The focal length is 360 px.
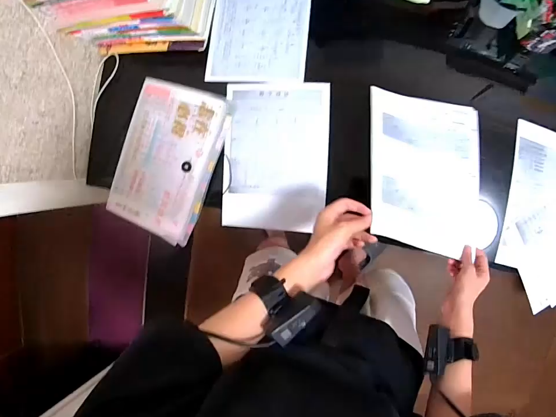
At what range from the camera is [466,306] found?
0.478 meters

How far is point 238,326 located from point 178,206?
0.395 meters

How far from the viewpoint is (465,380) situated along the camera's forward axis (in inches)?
16.13

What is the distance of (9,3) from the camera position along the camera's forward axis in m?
0.454

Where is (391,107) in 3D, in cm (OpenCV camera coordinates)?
(20.8, -18.8, 61.5)

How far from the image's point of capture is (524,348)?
4.069 feet

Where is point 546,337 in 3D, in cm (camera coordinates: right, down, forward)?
(124.9, 53.2, 120.7)

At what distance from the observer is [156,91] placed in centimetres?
73.3

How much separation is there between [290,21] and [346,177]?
784 mm

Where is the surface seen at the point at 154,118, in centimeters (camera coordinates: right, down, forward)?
(-26.9, -20.5, 74.1)

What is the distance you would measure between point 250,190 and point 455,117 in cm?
43.6

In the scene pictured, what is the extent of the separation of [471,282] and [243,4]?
70.2 centimetres

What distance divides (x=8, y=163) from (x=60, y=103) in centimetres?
19.7

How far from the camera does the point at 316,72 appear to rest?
1285 millimetres

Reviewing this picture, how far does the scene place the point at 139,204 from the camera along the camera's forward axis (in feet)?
2.504

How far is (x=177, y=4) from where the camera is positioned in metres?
0.568

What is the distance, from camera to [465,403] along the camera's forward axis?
0.394 meters
